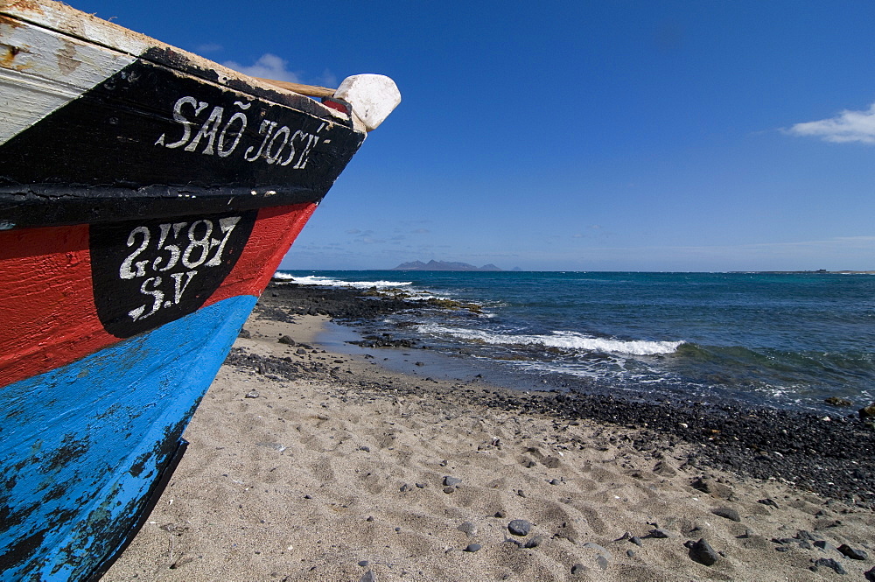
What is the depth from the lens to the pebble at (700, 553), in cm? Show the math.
Opposite edges: (688, 540), (710, 565)
Actual size parallel to the image plane ≈ 23.1 cm
Size in the image = √((710 − 688)² + (565 − 540)²) = 33 px
Focal length ≈ 450 px
Distance from the camera = focal length × actual size ÷ size in the image = 450 × 23.1 ÷ 33 = 315.0 cm
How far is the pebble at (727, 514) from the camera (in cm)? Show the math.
Opposite edges: (711, 509), (740, 519)
Actual size parallel to the image plane ≈ 26.8 cm
Size in the image = √((740 − 711)² + (519 − 509)²) = 31 px
Distance from the camera = focal length × actual size ÷ size in the image = 450 × 26.8 ÷ 31 = 389.0 cm
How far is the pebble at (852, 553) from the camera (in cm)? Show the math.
Opposite edges: (838, 547), (866, 558)
Actual size parallel to the image plane ≈ 22.8 cm
Size in the image = √((866 − 838)² + (558 − 547)²) = 30 px
Distance from the camera = focal length × actual size ÷ size in the image = 450 × 22.8 ÷ 30 = 342.0 cm
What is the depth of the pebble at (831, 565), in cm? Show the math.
Opposite edges: (810, 567), (846, 572)
Actual size parallel to the image plane ≈ 25.2 cm
Size in the image = √((846 − 810)² + (572 − 567)²) = 36 px
Distance from the camera = focal length × actual size ÷ size in the image = 450 × 25.2 ÷ 36 = 315.0 cm
